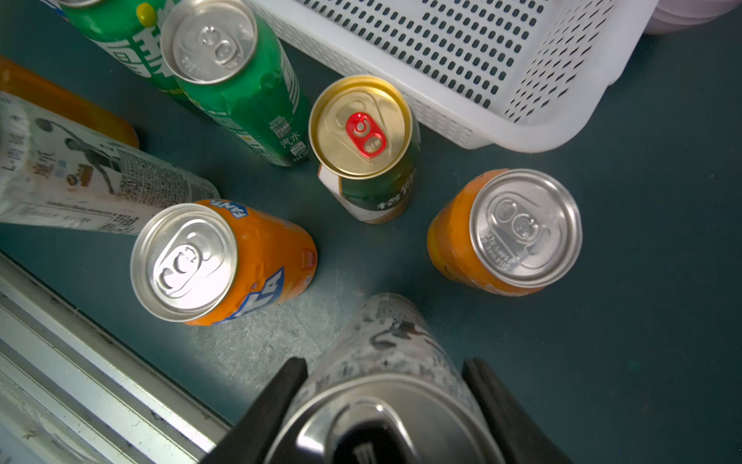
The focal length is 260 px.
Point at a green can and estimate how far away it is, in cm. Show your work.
Position in the image: (222, 50)
Edge pixels: (200, 108), (284, 52)
Span in pixels = √((284 - 200)² + (108 - 52)²) = 101 px
True span ≈ 6.0 cm
Distance = focal length · true span / span in pixels = 260 · 6.0 / 101 = 15.4 cm
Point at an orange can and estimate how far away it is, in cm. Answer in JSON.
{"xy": [506, 232], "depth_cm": 12.9}
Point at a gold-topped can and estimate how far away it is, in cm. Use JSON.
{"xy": [364, 128], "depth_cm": 13.9}
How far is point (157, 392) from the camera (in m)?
0.229
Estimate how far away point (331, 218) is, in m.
0.251
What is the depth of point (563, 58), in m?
0.190
